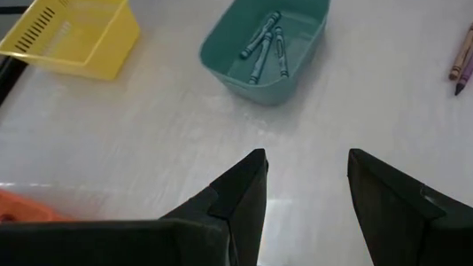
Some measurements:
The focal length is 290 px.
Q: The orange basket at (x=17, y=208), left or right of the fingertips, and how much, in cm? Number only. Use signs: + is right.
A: -28.8
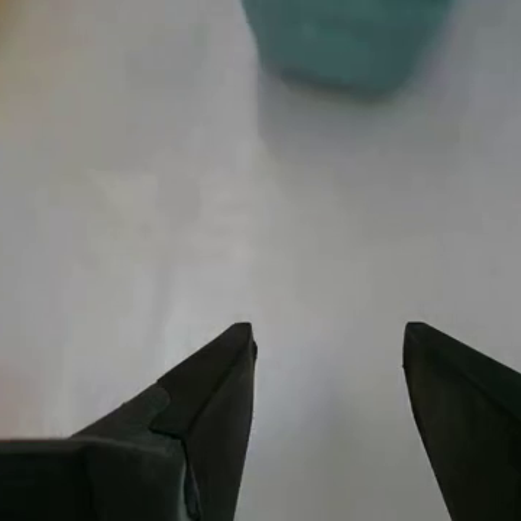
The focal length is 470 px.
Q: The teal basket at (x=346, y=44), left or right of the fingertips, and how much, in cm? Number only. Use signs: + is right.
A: 1.7
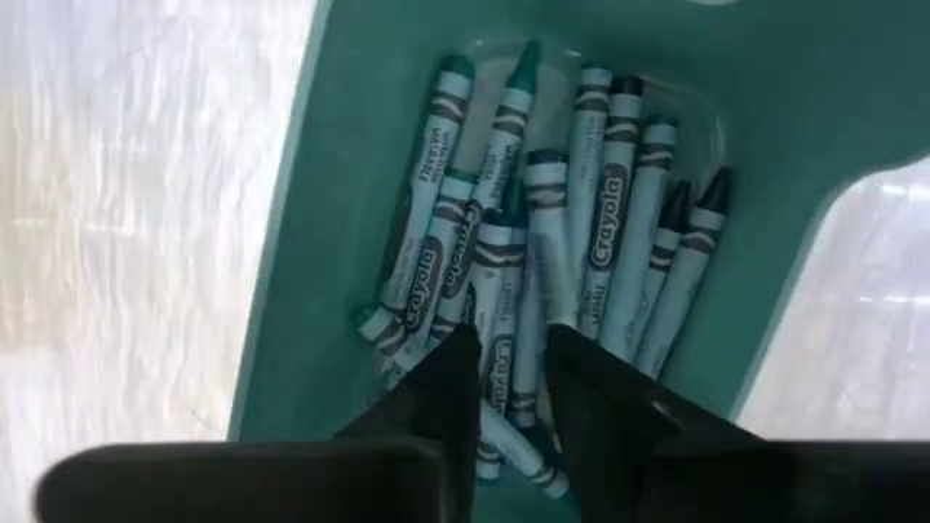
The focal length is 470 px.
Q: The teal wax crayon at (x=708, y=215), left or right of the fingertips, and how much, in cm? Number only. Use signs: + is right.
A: 5.2
